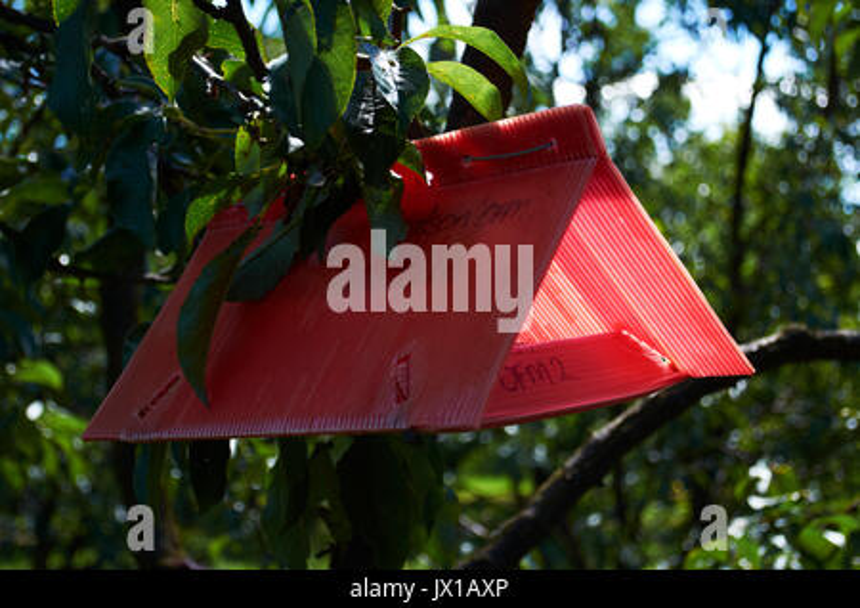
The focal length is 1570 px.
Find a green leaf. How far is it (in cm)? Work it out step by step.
Pixel: (207, 312)
Edge pixels: (186, 379), (251, 226)
Size in pixels = √((251 − 186)² + (379 − 226)²) = 166 px
Actual size ≈ 8.0 cm
Distance from the camera = focal length × actual size ÷ size in pixels = 1570 × 8.0 ÷ 166 = 75.7 cm
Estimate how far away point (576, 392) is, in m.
0.769
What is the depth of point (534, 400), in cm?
76.3
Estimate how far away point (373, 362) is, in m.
0.728
